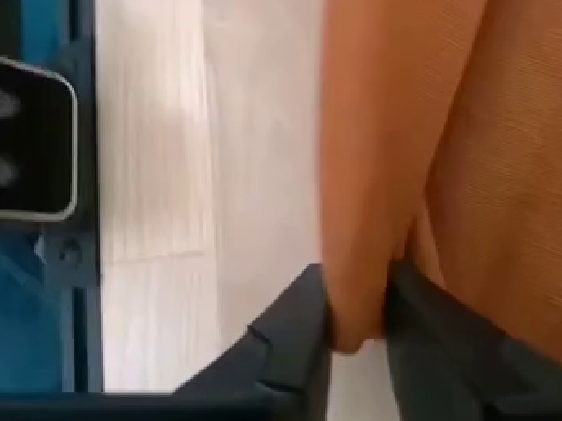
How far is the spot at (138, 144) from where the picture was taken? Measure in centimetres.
~15.5 cm
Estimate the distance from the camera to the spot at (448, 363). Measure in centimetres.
~6.9 cm
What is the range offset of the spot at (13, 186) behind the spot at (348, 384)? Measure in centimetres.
~2.3 cm
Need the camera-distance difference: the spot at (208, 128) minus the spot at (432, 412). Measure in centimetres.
~6.5 cm
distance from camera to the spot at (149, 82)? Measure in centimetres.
~15.4 cm
